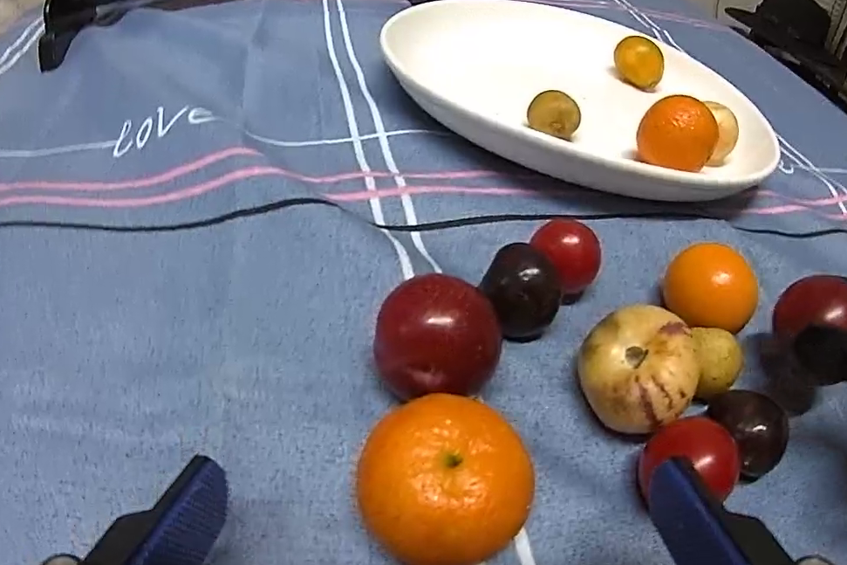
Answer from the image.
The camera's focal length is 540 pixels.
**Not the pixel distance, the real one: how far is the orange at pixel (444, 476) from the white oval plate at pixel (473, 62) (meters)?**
0.300 m

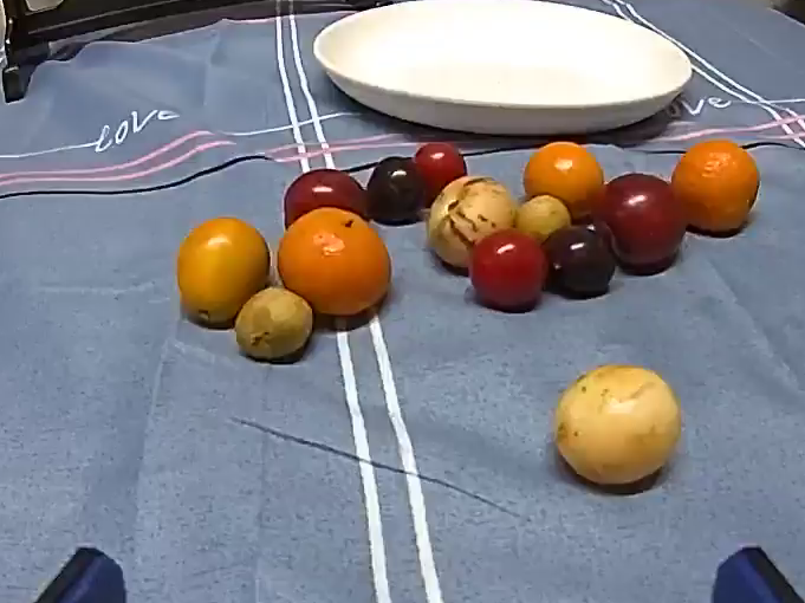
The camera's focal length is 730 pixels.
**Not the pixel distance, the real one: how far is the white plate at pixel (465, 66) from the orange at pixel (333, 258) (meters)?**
0.295 m

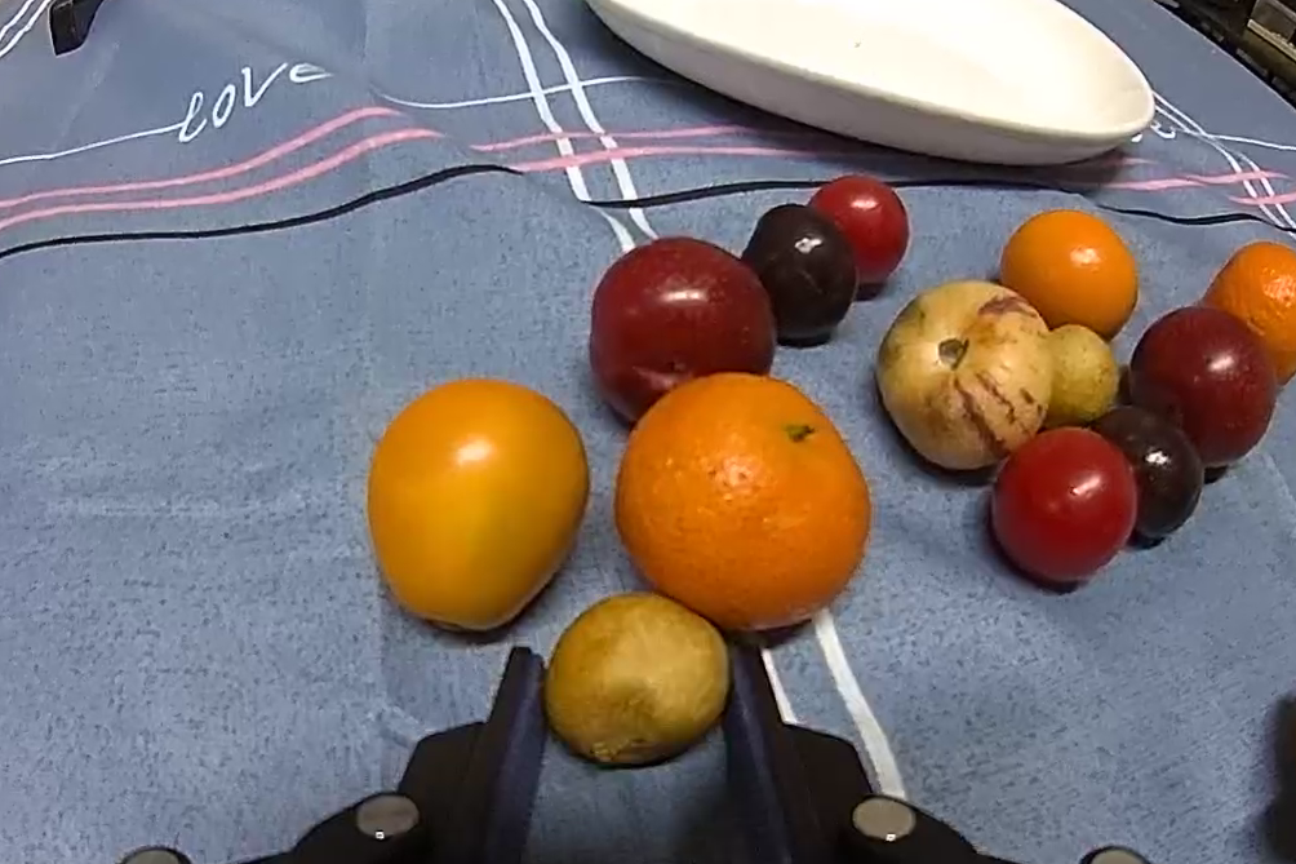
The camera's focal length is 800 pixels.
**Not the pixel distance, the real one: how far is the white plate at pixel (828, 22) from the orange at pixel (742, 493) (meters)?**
0.290 m

